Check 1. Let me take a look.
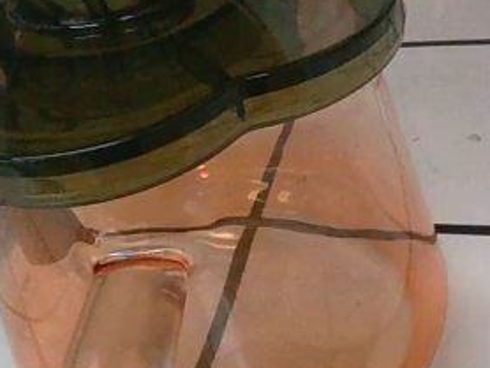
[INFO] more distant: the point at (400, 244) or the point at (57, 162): point at (400, 244)
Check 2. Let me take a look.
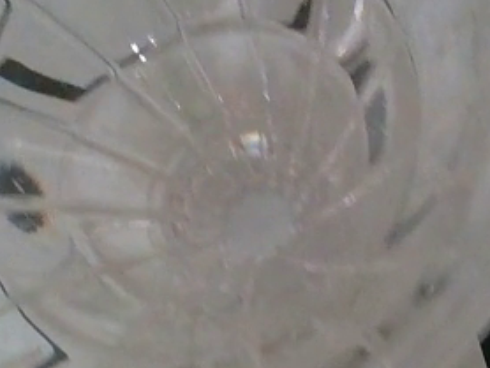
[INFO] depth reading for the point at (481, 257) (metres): 0.140
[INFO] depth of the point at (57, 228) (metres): 0.164
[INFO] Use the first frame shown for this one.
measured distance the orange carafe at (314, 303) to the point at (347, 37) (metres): 0.097
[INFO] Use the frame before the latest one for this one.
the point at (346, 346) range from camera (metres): 0.166
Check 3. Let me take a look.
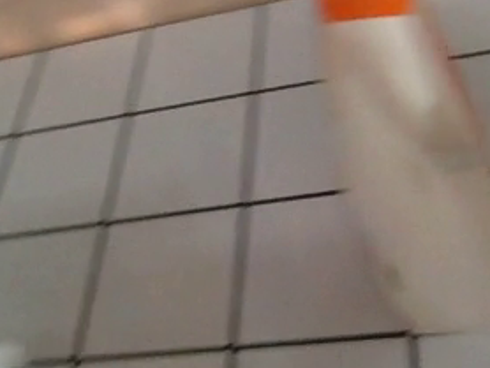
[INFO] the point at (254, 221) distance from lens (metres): 0.436
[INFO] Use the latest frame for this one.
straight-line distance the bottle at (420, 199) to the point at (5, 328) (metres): 0.284
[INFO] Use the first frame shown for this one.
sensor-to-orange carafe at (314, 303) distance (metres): 0.178
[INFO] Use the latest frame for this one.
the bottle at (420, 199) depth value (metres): 0.299
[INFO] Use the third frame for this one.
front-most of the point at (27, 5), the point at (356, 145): point at (356, 145)
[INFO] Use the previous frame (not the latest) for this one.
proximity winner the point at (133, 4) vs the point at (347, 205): point at (347, 205)
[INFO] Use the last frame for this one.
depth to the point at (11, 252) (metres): 0.486
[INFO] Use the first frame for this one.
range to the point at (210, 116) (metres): 0.090
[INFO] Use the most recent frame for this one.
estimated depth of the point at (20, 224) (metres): 0.500
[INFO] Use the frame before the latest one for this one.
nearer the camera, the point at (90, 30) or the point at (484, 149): point at (484, 149)
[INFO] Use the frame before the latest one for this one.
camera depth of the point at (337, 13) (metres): 0.165
